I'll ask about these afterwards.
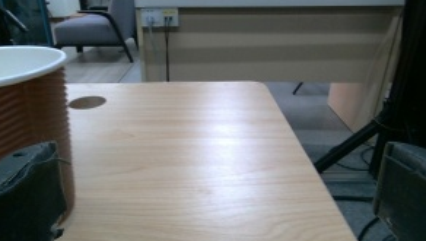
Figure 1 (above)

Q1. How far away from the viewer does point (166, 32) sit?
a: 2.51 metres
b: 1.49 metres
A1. b

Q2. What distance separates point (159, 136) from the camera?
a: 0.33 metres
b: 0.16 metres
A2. a

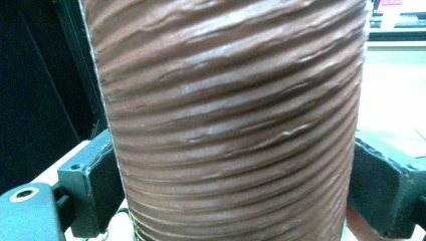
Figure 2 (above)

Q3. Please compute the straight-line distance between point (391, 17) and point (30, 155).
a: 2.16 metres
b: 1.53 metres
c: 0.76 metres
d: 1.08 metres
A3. a

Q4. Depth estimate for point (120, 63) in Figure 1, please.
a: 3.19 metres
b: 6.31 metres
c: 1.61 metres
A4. a

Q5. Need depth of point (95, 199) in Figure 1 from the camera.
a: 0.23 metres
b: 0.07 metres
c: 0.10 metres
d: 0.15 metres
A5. a

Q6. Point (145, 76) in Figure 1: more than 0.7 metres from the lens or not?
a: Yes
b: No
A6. a

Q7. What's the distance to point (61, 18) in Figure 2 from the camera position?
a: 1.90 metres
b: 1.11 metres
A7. b

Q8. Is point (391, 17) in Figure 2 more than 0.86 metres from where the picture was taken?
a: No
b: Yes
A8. b

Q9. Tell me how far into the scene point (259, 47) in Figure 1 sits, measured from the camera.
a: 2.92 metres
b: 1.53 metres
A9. b

